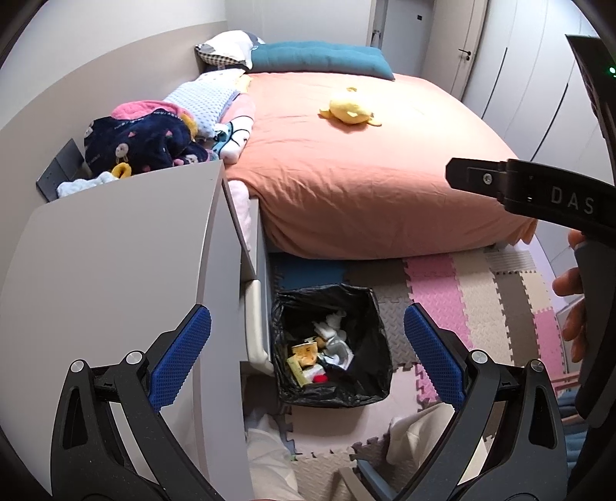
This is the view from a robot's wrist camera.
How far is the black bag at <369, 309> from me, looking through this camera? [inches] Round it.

29 in.

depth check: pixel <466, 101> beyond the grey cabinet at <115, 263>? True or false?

True.

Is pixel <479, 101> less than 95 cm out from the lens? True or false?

False.

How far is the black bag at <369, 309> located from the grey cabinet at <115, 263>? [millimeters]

712 mm.

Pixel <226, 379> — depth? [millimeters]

223 mm.

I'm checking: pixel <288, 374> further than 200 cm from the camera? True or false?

False.

